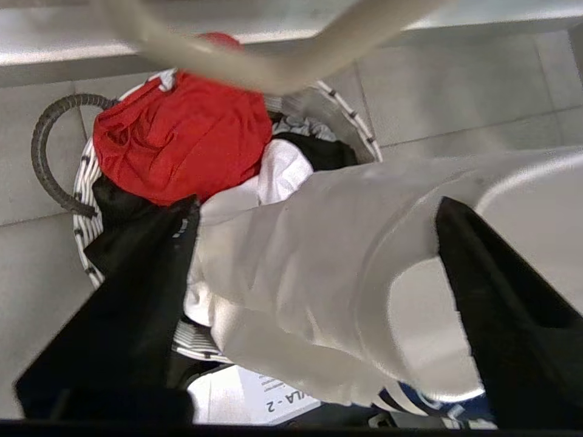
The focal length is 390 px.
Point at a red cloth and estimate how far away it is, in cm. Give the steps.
Pixel: (182, 138)
Opposite edges: (99, 166), (266, 111)
Size in the image = √((266 - 99)² + (166 - 111)²) = 176 px
Actual size ≈ 19.7 cm
Depth = focal length × actual size / size in the image = 390 × 19.7 / 176 = 43.7 cm
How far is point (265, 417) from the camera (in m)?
0.532
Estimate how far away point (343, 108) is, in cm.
50.1
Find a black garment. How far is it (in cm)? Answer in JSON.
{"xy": [330, 155], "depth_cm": 51.6}
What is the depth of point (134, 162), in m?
0.430
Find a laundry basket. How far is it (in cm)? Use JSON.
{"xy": [317, 102], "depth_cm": 51.8}
